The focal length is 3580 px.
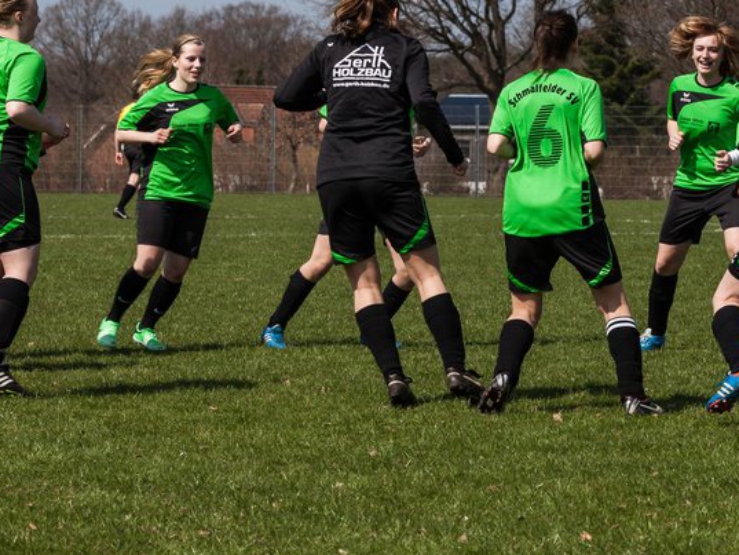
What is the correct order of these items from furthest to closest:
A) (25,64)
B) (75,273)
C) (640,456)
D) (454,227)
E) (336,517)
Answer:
(454,227), (75,273), (25,64), (640,456), (336,517)

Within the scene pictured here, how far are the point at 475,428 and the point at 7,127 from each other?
9.86 ft

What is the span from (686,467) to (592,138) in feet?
7.85

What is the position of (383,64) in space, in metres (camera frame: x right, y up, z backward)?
(0.06, 0.94, -15.81)

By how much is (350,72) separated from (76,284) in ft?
48.5

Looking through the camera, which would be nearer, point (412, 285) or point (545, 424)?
point (545, 424)

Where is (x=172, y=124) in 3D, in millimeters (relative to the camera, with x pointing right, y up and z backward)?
(-1181, 917, -21547)

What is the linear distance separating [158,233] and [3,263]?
441 cm

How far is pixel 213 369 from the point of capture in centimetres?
1975

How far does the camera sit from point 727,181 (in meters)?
20.2

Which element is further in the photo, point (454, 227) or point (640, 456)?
point (454, 227)

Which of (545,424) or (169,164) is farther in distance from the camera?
(169,164)

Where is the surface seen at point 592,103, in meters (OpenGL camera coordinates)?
(0.98, 0.76, -15.66)

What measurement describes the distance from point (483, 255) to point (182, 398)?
71.7 ft

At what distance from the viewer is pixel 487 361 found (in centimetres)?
2094

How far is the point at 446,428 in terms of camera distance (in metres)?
15.3

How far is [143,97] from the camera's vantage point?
21.9 metres

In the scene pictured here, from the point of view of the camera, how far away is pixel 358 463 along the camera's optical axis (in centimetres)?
1381

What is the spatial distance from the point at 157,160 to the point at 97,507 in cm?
962

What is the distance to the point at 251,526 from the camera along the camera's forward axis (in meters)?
11.6

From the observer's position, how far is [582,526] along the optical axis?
1156cm

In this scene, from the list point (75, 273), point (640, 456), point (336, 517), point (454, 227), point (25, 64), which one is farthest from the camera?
point (454, 227)

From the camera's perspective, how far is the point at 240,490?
42.0 ft
